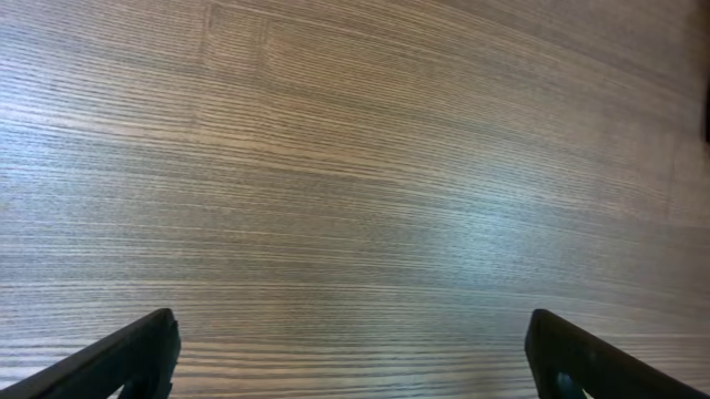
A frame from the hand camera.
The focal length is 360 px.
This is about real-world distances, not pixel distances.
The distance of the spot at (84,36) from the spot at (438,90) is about 24 centimeters.
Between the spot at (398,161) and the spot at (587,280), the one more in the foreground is the spot at (398,161).
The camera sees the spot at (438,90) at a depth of 29 centimeters.
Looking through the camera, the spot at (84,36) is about 21 centimeters away.
